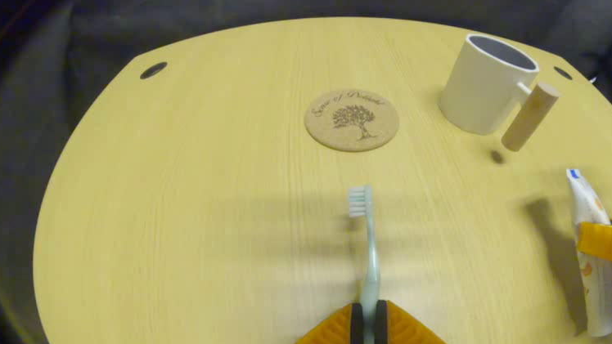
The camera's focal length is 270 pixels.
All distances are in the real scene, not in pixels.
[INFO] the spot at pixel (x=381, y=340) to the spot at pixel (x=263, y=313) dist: 117 mm
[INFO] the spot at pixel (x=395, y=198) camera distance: 224 mm
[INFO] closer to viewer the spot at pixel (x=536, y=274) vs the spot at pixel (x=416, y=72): the spot at pixel (x=536, y=274)
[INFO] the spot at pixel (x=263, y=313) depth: 177 mm
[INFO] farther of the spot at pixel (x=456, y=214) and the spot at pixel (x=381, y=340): the spot at pixel (x=456, y=214)
